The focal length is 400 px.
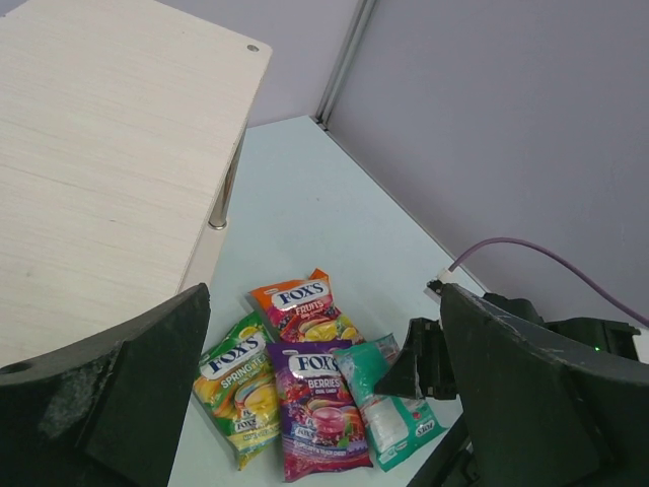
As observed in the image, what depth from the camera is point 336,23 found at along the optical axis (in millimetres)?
830

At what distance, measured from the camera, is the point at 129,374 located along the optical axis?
0.091 metres

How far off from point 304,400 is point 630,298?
24.27 inches

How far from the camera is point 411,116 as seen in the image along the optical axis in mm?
871

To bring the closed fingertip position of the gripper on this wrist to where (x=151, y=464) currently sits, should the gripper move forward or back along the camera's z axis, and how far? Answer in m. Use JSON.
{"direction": "back", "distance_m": 0.048}

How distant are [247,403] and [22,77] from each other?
1.320ft

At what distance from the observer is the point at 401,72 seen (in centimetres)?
84.8

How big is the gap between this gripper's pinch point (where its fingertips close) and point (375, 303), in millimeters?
567

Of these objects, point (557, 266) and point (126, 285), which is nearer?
point (126, 285)

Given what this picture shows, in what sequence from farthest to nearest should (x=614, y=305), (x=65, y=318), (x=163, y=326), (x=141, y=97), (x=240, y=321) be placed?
1. (x=614, y=305)
2. (x=240, y=321)
3. (x=141, y=97)
4. (x=65, y=318)
5. (x=163, y=326)

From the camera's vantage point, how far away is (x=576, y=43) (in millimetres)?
624

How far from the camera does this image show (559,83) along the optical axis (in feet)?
2.162

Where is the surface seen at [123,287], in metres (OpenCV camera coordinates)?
(-0.106, 0.021, 0.204)

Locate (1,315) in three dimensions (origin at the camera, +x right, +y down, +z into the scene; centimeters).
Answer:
(-14.8, 3.1, 17.7)

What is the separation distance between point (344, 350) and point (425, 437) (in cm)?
17.2

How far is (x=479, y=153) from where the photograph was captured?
797mm

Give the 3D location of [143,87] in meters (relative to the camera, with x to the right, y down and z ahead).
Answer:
(-0.145, -0.124, 0.308)

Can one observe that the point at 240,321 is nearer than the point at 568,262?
Yes

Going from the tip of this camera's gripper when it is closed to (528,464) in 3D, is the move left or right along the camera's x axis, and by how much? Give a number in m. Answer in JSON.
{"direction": "right", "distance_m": 0.045}

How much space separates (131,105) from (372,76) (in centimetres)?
71.7

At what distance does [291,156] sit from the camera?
0.877 m

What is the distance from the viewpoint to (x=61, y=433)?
68 millimetres

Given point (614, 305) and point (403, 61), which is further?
point (403, 61)

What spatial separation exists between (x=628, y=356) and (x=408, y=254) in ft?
1.479

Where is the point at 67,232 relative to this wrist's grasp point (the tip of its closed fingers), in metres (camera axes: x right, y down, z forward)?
(-0.139, -0.025, 0.063)

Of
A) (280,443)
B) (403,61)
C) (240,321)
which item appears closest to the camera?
(280,443)

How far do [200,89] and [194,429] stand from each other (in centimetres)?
39.0
